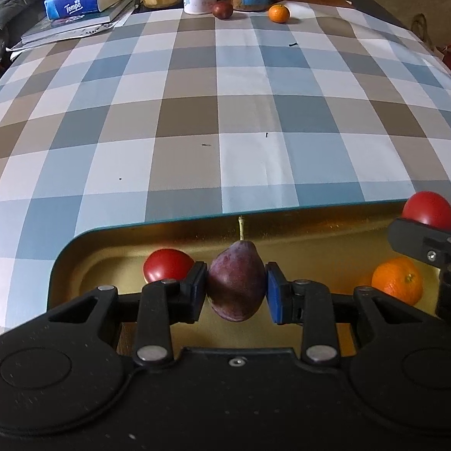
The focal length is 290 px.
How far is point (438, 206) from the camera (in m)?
0.129
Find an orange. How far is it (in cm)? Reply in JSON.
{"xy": [397, 283], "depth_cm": 17.2}
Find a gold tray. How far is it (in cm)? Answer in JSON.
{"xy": [313, 229], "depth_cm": 21.7}
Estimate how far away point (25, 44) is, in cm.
43.2
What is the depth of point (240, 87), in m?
0.324
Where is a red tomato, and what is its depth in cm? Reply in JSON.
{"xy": [167, 264], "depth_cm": 17.7}
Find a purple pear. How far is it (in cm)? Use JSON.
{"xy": [236, 285], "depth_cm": 13.4}
